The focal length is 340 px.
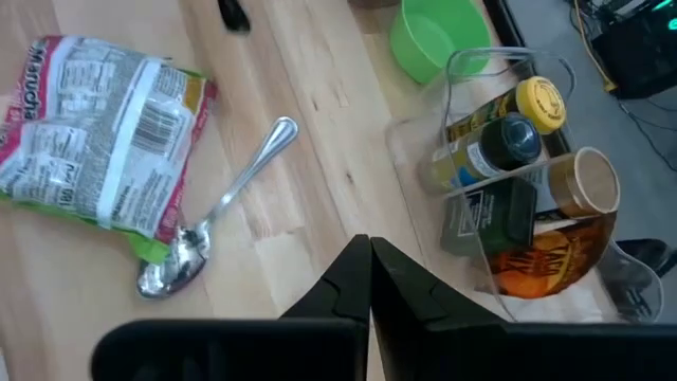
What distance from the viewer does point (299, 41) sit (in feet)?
1.113

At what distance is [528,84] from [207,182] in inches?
10.86

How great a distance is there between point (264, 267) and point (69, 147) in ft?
0.493

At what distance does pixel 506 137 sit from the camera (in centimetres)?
26.4

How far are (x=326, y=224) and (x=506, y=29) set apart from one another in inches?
15.22

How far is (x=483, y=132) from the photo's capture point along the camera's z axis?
0.279 meters

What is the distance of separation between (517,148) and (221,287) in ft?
0.819

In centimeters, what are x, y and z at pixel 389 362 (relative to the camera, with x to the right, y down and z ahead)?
(1.2, 4.0, 8.0)

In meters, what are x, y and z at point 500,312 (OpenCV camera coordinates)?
(0.169, 0.125, 0.358)

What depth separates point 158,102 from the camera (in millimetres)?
230

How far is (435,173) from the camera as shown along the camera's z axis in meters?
0.335

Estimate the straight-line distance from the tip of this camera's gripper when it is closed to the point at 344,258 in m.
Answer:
0.025

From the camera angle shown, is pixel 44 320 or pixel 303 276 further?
pixel 303 276

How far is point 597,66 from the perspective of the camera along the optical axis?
7.632 ft

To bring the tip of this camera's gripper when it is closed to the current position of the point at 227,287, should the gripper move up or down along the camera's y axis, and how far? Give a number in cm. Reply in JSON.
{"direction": "down", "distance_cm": 5.2}

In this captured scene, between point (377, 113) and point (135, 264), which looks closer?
point (135, 264)

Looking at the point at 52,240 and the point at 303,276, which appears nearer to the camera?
the point at 52,240

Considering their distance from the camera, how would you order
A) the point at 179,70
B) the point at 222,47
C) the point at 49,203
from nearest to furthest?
the point at 49,203, the point at 179,70, the point at 222,47

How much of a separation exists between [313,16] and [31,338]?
0.347 meters

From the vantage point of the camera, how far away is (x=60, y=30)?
25.4 cm

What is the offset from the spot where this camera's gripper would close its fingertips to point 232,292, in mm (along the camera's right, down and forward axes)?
(-92, 56, 149)

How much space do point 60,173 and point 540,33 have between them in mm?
2620

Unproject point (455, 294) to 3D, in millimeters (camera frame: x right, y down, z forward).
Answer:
(23, 20, 68)

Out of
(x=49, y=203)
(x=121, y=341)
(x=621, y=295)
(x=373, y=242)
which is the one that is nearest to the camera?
(x=121, y=341)

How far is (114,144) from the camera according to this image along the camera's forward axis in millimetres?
210

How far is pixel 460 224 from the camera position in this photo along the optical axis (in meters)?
0.323

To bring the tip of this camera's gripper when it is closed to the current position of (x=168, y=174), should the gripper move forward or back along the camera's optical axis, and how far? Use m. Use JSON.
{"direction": "forward", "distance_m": 0.122}
